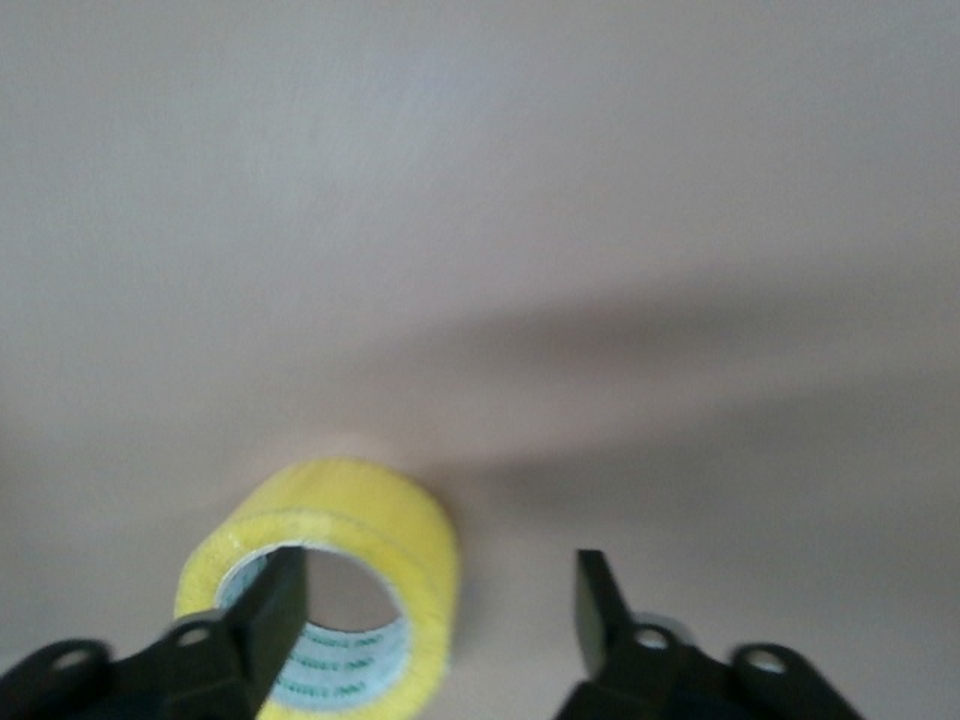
Please estimate how far the packing tape roll lies ahead of the gripper tips along its pointing axis. I need it in m.
Something like 0.044 m.
What translation, sideways and vertical only, points the jaws at the packing tape roll, in m?
Correction is 0.035 m left and 0.002 m up.
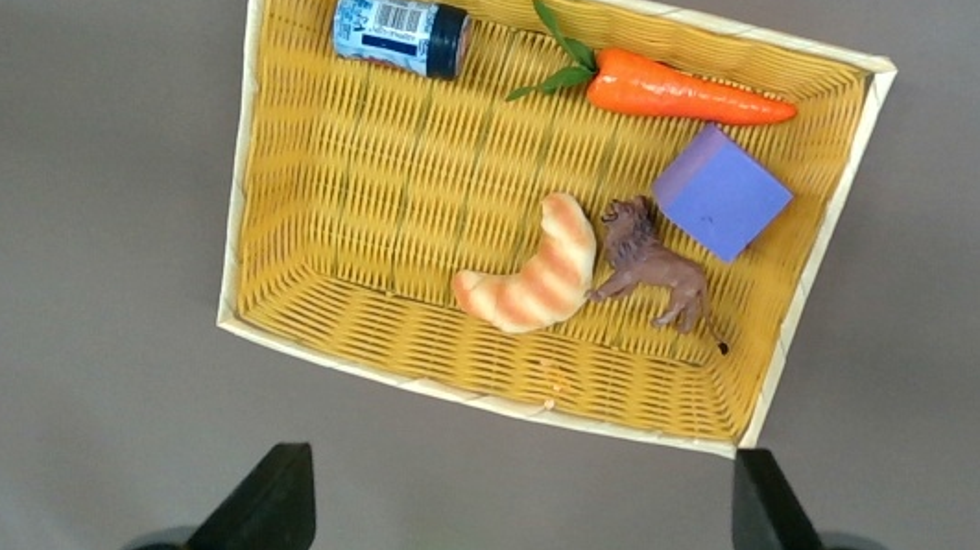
Please estimate how far the brown basket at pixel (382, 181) lies ahead of the gripper tips along its pointing axis. I need it in m.
Something like 0.365 m.
What translation, sideways and vertical only, points the jaws at the brown basket, in m?
Correction is 0.129 m left and 0.034 m up.
